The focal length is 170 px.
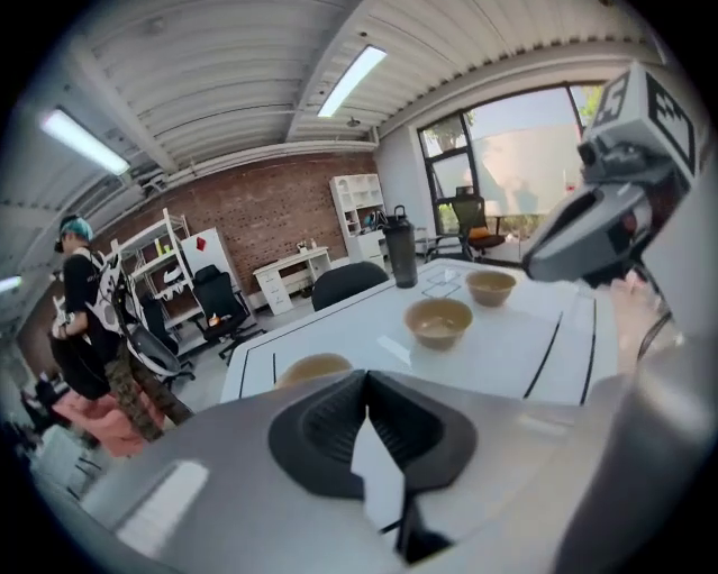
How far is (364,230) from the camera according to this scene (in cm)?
305.6

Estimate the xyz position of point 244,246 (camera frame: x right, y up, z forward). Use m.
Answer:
(-1.864, 0.653, 2.424)

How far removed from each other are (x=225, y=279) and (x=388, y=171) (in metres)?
3.43

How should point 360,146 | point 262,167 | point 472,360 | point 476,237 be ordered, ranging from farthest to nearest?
point 360,146 → point 262,167 → point 476,237 → point 472,360

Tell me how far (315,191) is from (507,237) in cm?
326.6

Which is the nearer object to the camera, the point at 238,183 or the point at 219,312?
the point at 219,312

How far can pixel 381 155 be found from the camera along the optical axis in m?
2.98

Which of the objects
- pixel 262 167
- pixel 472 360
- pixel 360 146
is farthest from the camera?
pixel 360 146

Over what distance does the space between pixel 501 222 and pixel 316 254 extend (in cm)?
294.7

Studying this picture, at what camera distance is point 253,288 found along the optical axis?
2620 mm

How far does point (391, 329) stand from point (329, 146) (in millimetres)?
3329

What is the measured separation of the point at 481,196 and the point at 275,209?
11.013ft

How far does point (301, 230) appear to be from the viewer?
9.387ft

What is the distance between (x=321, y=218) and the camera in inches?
117.92

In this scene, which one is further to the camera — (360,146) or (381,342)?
(360,146)

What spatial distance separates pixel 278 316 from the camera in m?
2.40

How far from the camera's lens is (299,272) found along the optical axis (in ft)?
9.55

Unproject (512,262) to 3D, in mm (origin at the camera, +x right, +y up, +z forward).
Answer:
(2200, 349, 1902)

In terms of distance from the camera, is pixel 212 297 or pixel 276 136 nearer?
pixel 212 297

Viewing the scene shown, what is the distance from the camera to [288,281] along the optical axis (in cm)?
283.1

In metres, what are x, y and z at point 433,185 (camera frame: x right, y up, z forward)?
(1.374, 1.888, 2.716)

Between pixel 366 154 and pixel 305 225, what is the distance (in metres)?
2.11

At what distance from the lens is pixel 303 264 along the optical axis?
292.9 cm
